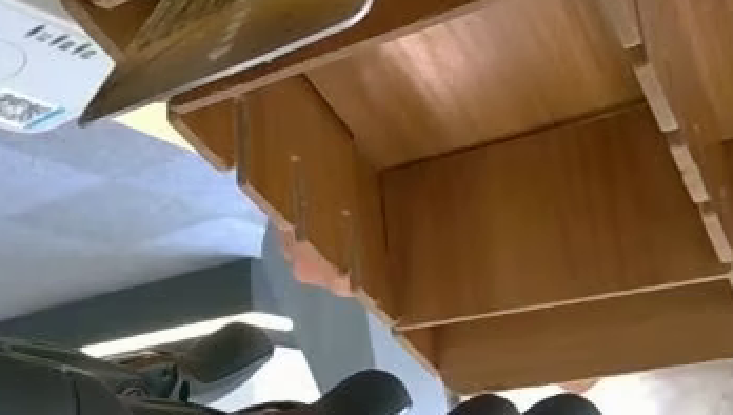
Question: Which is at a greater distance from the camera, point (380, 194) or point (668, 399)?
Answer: Of the two, point (380, 194) and point (668, 399), the farther is point (668, 399).

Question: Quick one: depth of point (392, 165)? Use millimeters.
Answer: Measured from the camera, point (392, 165) is 289 mm away.

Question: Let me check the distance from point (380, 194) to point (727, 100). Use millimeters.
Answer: A string stretched from point (380, 194) to point (727, 100) would measure 106 mm.

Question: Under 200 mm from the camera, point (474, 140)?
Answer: Nope.

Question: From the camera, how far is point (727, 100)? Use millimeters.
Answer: The depth at point (727, 100) is 251 mm.

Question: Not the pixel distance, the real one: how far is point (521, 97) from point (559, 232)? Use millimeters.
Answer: The straight-line distance between point (521, 97) and point (559, 232) is 40 mm.

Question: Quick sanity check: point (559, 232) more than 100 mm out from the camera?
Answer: Yep.

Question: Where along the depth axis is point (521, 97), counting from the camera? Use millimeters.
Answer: The camera sees point (521, 97) at a depth of 261 mm.

